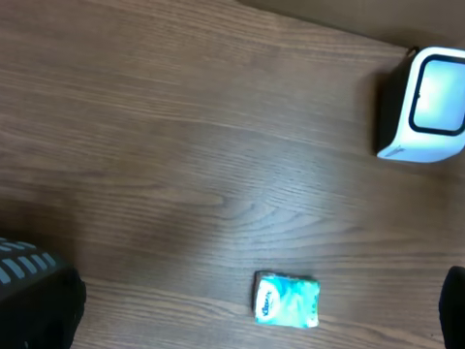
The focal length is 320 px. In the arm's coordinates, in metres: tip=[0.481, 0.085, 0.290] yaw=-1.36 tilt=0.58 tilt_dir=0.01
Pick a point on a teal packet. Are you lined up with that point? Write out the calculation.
Teal packet: at (287, 298)
Where the gripper would land: (212, 228)
Offset right in the image ≈ 0.087 m
Offset up in the image ≈ -0.078 m
Image right, in the arm's axes = (cos(yaw), sin(yaw)) = (cos(-1.36), sin(-1.36)) = (0.209, -0.978)
Image up, in the arm's axes = (-sin(yaw), cos(yaw)) = (0.978, 0.209)
Move = offset right × image right + offset up × image up = 0.087 × (0.209, -0.978) + (-0.078) × (0.978, 0.209) = (-0.058, -0.101) m
New position = tip + move = (0.481, 0.085) + (-0.058, -0.101) = (0.423, -0.016) m
Distance to move = √((-0.058)² + (-0.101)²) = 0.116 m
Lined up (within 0.02 m)? 0.116 ≥ 0.02, so no
